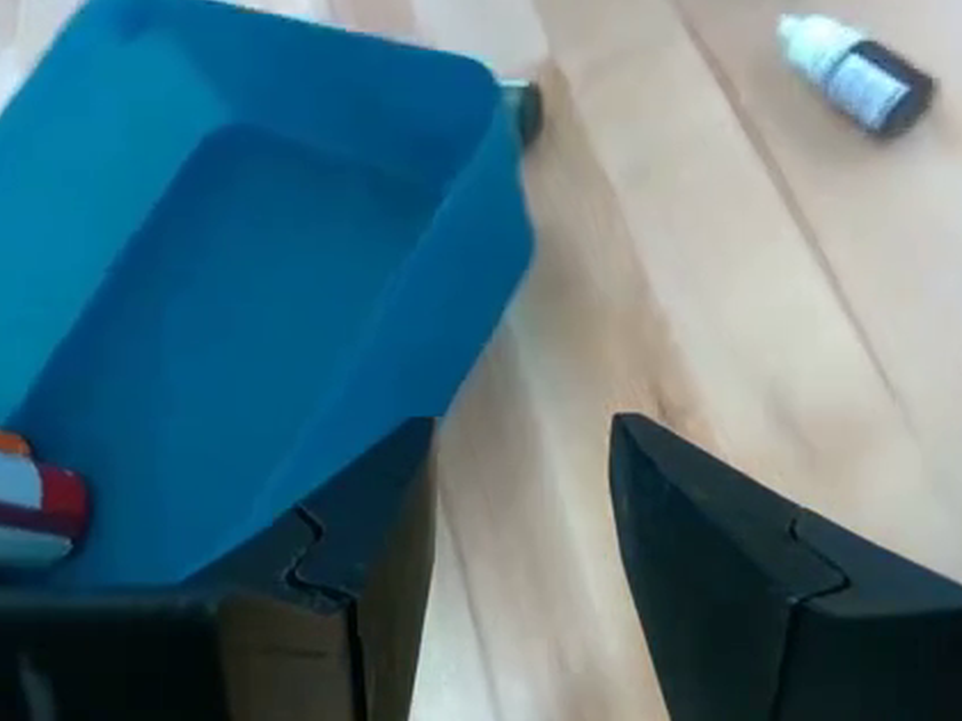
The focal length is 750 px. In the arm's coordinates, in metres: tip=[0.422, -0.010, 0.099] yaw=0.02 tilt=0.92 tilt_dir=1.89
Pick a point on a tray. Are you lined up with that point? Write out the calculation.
Tray: at (276, 248)
Where the gripper would land if lowered vertically: (641, 571)
Offset right in the image ≈ -0.119 m
Offset up in the image ≈ 0.123 m
Image right, in the arm's axes = (cos(yaw), sin(yaw)) = (cos(0.02), sin(0.02)) = (1.000, 0.020)
Image up, in the arm's axes = (-sin(yaw), cos(yaw)) = (-0.020, 1.000)
Move = offset right * image right + offset up * image up = -0.119 * (1.000, 0.020) + 0.123 * (-0.020, 1.000) = (-0.121, 0.121) m
Target = tip + move = (0.422, -0.010) + (-0.121, 0.121) = (0.301, 0.111) m
Length of the move = sqrt((-0.121)^2 + 0.121^2) = 0.171 m
Lined up (within 0.02 m)? 0.171 >= 0.02, so no
